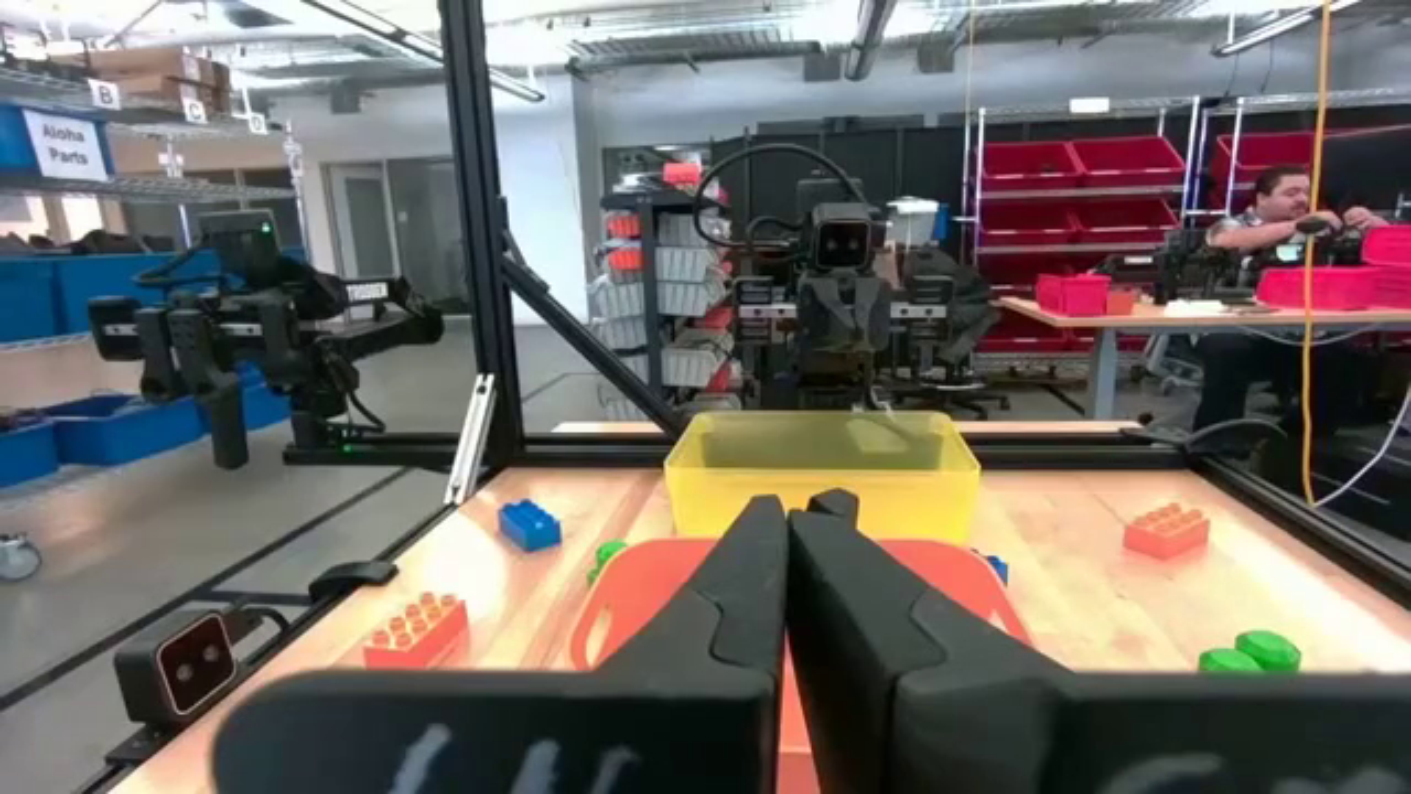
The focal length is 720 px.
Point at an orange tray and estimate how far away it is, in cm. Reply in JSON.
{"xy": [644, 574], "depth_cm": 40.5}
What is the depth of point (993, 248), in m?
3.590
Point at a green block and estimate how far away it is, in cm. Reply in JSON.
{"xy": [1262, 647], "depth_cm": 36.0}
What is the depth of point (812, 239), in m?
0.589
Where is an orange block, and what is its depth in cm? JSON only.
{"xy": [1169, 530], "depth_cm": 53.8}
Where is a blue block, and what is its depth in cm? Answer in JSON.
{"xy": [525, 526], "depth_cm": 59.5}
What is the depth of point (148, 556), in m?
2.277
